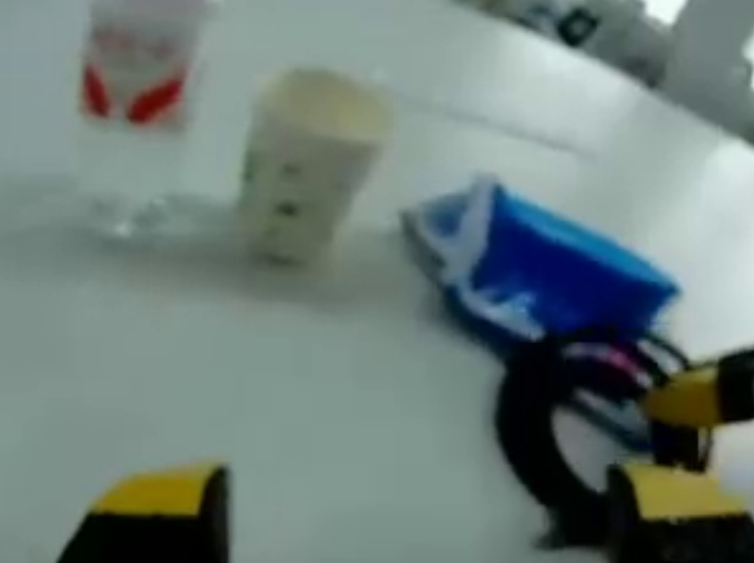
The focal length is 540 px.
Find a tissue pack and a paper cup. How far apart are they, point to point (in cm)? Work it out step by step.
Tissue pack: at (534, 262), depth ~ 28.8 cm
Paper cup: at (303, 158), depth ~ 21.9 cm
Difference across the image ~ 12.0 cm
Depth difference = 28.8 - 21.9 = 6.9 cm
Straight-line distance = sqrt(difference across the image**2 + depth difference**2) = sqrt(12.0**2 + 6.9**2) = 13.8 cm
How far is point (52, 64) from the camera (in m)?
0.305
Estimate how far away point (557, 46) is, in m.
1.145
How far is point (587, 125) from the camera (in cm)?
70.3
